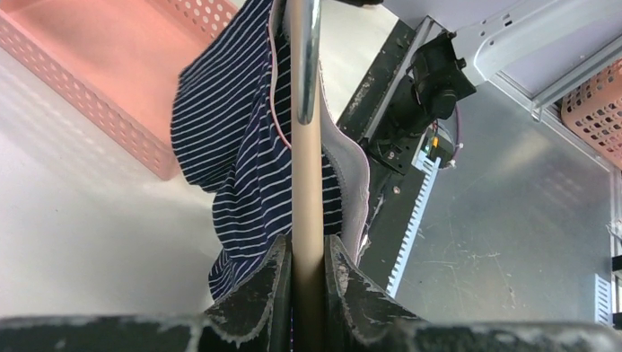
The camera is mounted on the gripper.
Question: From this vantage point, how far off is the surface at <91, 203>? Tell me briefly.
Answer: The surface at <91, 203> sits 39.4cm from the camera.

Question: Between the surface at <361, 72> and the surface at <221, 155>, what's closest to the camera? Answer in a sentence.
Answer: The surface at <361, 72> and the surface at <221, 155> differ in depth, and the closer of them is the surface at <221, 155>.

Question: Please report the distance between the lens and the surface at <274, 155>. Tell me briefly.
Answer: The surface at <274, 155> sits 18.0cm from the camera.

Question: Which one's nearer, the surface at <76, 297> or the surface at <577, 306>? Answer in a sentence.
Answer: Between the surface at <76, 297> and the surface at <577, 306>, the lens is nearest to the surface at <76, 297>.

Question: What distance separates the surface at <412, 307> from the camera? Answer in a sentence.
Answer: The z-distance from the camera to the surface at <412, 307> is 48.3cm.

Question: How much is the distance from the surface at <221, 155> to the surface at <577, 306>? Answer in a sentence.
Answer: The distance of the surface at <221, 155> from the surface at <577, 306> is about 63.4cm.

